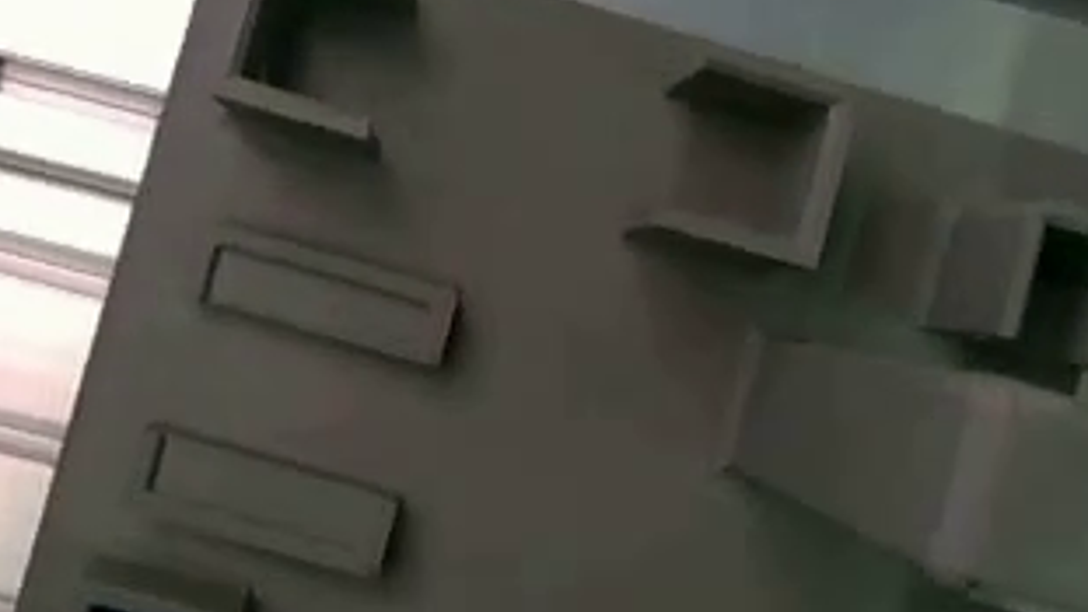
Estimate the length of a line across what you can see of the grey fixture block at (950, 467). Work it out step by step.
True span ≈ 2.6 cm
Endpoints: (921, 567), (978, 377)
Span in pixels = √((978 − 921)² + (567 − 377)²) = 198 px
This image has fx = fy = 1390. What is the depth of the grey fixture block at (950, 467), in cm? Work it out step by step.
Depth = focal length × true span ÷ span in pixels = 1390 × 2.6 ÷ 198 = 18.3 cm
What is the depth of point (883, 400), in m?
0.213
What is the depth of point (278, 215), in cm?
31.1
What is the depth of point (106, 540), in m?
0.308
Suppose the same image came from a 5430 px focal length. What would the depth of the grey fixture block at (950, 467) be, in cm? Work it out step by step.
Depth = focal length × true span ÷ span in pixels = 5430 × 2.6 ÷ 198 = 71.3 cm
